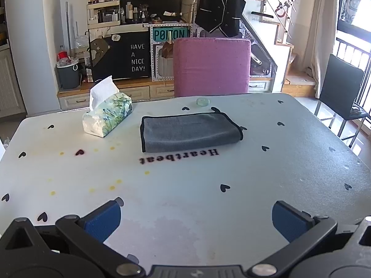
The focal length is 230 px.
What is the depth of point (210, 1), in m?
1.798
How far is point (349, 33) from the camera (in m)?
2.149
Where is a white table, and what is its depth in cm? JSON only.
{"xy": [184, 189], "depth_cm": 54.2}
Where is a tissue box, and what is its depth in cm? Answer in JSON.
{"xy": [106, 115], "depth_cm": 67.0}
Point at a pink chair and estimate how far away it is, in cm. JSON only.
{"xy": [211, 66], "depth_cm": 205.5}
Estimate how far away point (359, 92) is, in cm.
229.7
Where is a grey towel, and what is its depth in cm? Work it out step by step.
Pixel: (189, 130)
Edges: (140, 137), (236, 124)
Apparent size = sqrt((236 - 140)**2 + (137 - 124)**2) = 97 px
Real size ~ 29.9 cm
Depth = focal length * real size / apparent size = 230 * 29.9 / 97 = 70.9 cm
